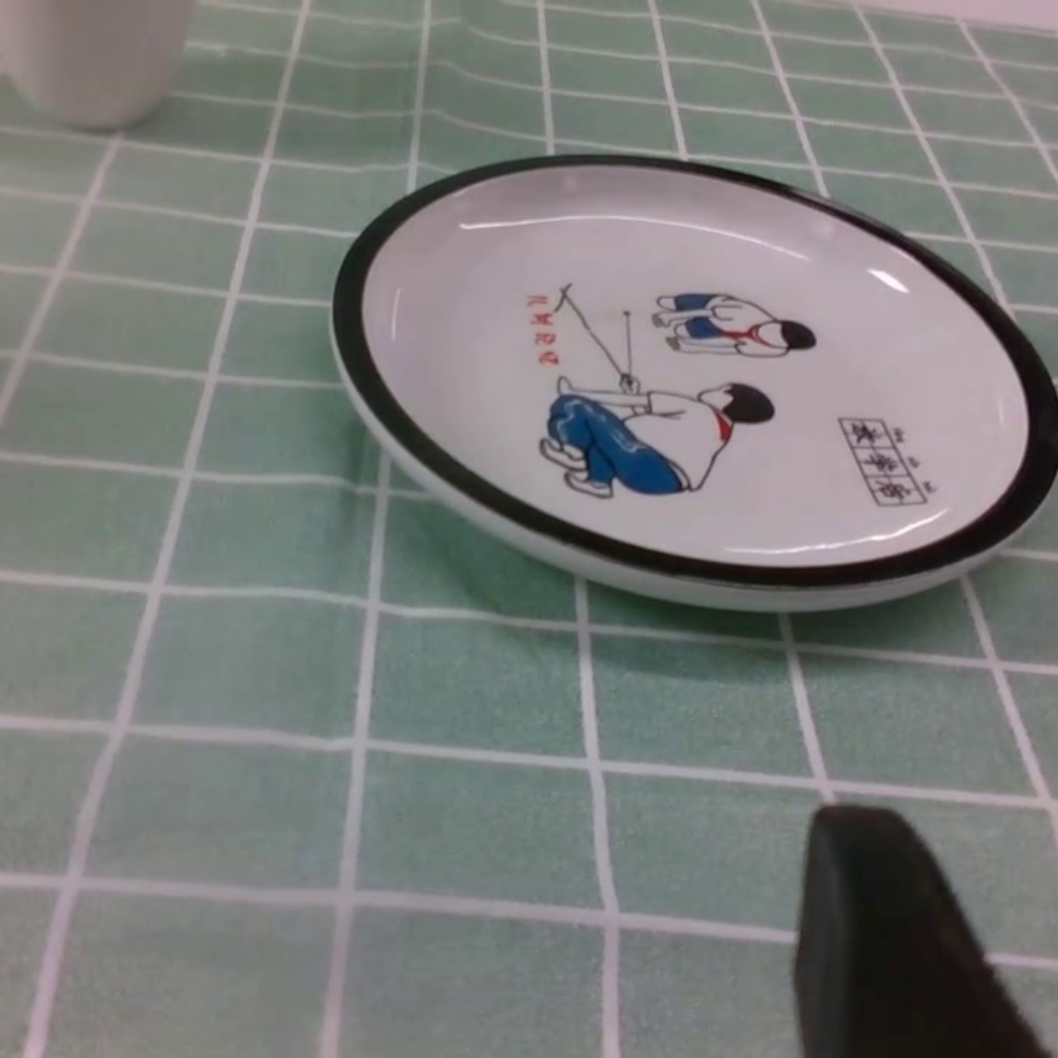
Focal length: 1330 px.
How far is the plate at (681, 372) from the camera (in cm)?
33.7
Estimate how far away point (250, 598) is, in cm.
29.6
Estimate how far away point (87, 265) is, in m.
0.38
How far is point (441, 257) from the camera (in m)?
0.38
